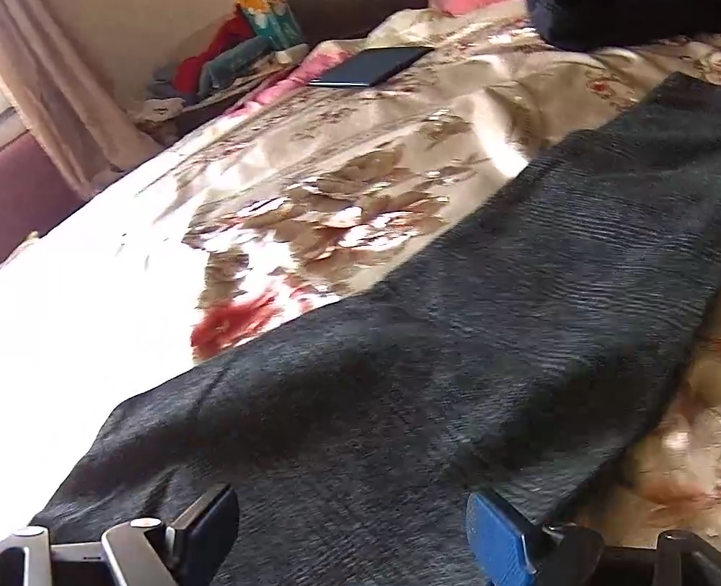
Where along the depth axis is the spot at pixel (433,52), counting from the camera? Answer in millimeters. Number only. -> 912
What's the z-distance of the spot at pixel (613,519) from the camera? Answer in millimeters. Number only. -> 155
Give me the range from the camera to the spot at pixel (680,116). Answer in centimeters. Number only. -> 39.8
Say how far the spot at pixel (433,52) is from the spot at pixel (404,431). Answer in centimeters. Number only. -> 86.1
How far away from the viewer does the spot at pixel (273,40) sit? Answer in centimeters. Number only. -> 174.8
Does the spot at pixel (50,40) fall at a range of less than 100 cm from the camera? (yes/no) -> no
